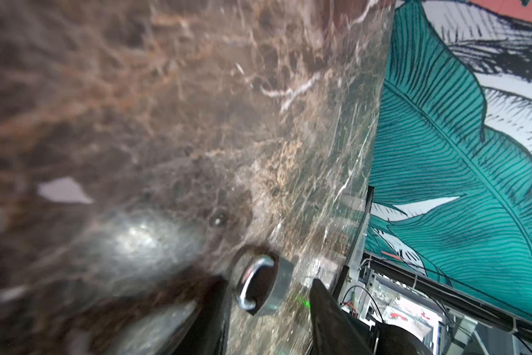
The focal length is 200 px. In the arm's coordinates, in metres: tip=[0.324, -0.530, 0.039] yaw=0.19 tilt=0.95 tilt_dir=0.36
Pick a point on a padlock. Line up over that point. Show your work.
Padlock: at (281, 291)
Spot straight below the gripper: (248, 280)
Error right in the picture ≈ 0.022 m
Error up in the picture ≈ -0.020 m
Picture right, in the arm's axes = (cos(yaw), sin(yaw)) = (cos(0.19), sin(0.19)) = (0.982, 0.189)
Picture up, in the arm's axes = (-sin(yaw), cos(yaw)) = (-0.189, 0.982)
Move = error right × picture right + error up × picture up = 0.022 × (0.982, 0.189) + (-0.020) × (-0.189, 0.982) = (0.025, -0.015) m
Goal = tip + move = (0.324, -0.530) + (0.025, -0.015) = (0.349, -0.545) m
Distance to move = √(0.025² + (-0.015)²) = 0.029 m
Lined up before moving (within 0.02 m)? 0.029 ≥ 0.02, so no
